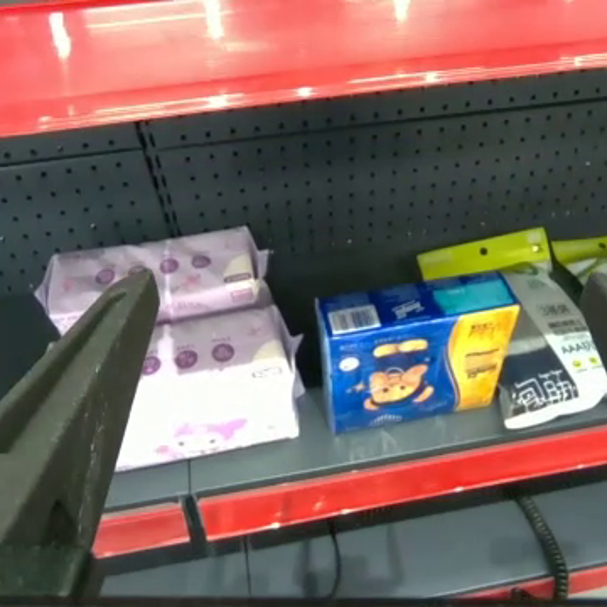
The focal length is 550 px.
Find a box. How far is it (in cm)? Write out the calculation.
Position in the image: (417, 338)
Endpoints: (324, 366), (511, 335)
Apparent size = sqrt((511 - 324)^2 + (366 - 335)^2) = 190 px
Actual size: about 16.1 cm
Distance = focal length * actual size / apparent size = 550 * 16.1 / 190 = 46.6 cm
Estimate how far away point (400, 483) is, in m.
0.531
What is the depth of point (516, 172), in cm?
69.3
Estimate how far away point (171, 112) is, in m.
0.204
